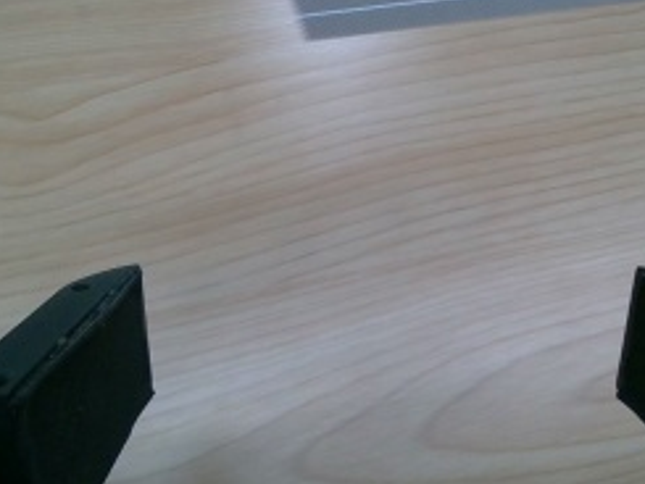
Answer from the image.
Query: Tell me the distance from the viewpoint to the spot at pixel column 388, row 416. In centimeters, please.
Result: 12.7 cm.
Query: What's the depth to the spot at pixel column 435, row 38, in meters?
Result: 0.199 m.
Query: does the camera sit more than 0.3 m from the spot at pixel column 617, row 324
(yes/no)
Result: No.
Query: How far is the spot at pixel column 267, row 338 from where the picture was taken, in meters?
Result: 0.137 m.
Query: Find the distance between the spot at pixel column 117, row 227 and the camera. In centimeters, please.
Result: 15.4 cm.
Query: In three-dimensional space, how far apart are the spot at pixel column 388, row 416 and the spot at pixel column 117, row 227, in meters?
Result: 0.086 m.
